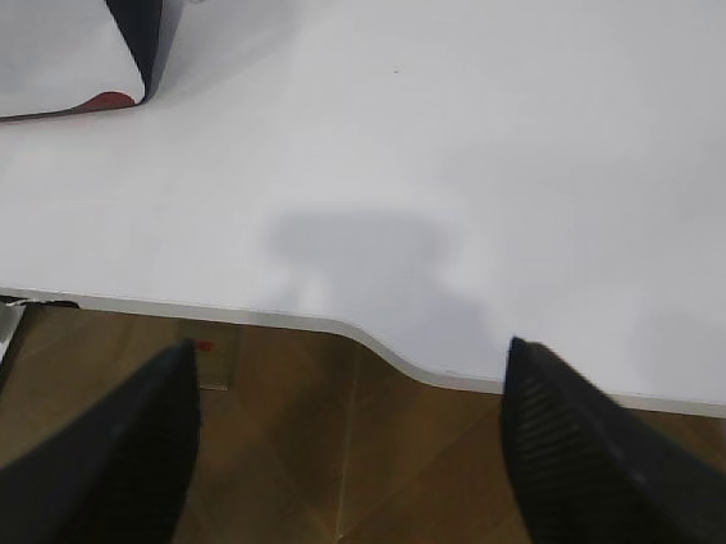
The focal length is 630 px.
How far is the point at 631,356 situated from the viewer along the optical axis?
0.329 meters

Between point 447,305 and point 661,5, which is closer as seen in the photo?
point 447,305

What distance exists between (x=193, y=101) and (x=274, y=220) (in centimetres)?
11.4

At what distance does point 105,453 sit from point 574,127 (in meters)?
0.388

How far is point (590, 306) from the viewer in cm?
34.3

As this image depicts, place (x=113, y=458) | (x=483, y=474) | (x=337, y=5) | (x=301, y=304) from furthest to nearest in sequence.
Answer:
1. (x=483, y=474)
2. (x=337, y=5)
3. (x=301, y=304)
4. (x=113, y=458)

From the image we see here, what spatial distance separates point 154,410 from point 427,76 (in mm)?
379

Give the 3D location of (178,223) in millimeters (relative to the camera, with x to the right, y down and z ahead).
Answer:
(-108, -29, 367)

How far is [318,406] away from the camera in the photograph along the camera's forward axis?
3.679 feet

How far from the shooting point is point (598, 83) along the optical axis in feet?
1.411

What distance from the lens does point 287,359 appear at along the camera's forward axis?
45.91 inches

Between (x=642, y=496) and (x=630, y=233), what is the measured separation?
0.323 metres

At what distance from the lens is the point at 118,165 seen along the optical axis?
0.388 meters

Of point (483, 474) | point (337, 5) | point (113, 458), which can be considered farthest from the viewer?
point (483, 474)

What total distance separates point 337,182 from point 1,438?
100.2 centimetres

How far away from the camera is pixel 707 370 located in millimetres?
325

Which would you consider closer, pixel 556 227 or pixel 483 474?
pixel 556 227

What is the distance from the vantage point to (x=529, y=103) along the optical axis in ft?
1.378

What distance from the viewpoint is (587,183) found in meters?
0.386

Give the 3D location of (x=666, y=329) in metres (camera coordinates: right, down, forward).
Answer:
(0.160, 0.030, 0.336)

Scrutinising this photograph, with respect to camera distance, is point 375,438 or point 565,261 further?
point 375,438

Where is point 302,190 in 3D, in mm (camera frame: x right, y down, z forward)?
(-37, -50, 381)

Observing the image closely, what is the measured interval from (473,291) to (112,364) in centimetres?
99.1
